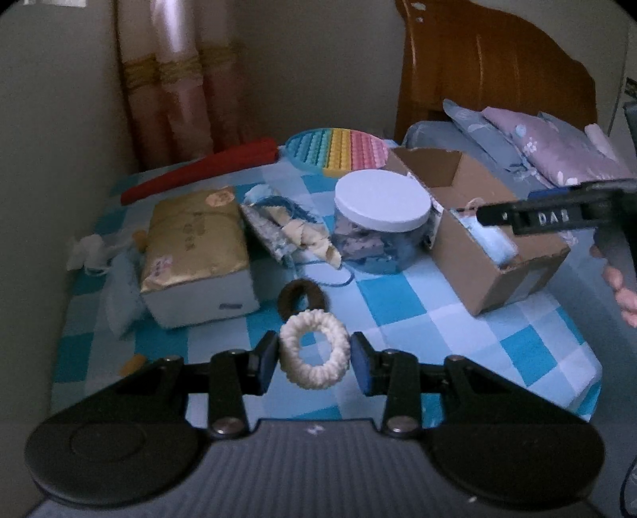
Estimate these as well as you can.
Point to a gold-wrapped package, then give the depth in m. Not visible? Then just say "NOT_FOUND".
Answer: (195, 247), 0.232 m
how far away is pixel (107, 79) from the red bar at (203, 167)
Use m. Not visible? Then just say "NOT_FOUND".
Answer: 0.289
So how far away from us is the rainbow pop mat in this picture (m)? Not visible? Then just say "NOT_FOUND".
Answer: 0.492
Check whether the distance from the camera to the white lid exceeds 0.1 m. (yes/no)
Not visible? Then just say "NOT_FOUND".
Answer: Yes
